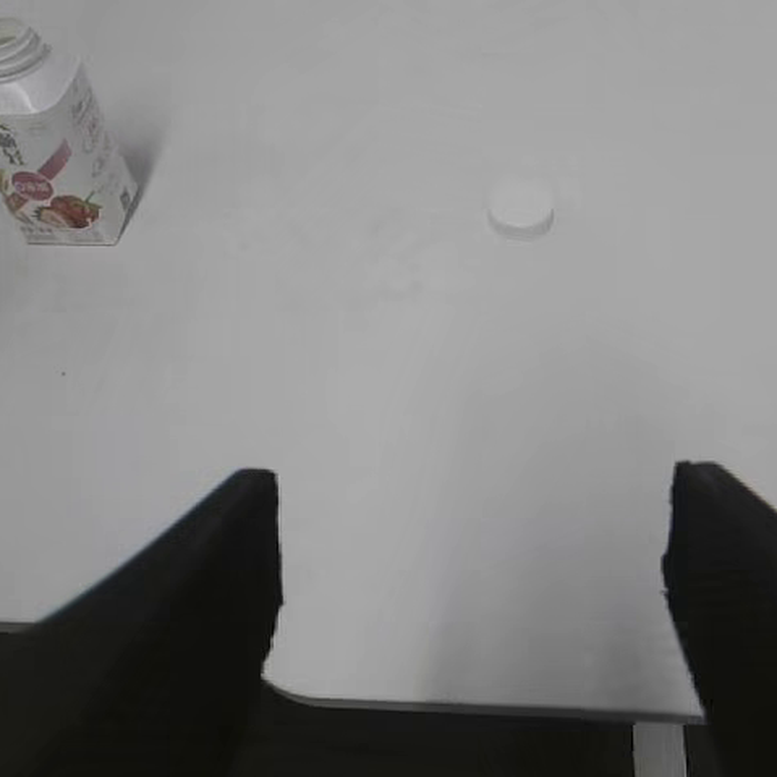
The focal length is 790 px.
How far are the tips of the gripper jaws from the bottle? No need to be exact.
About 39 centimeters
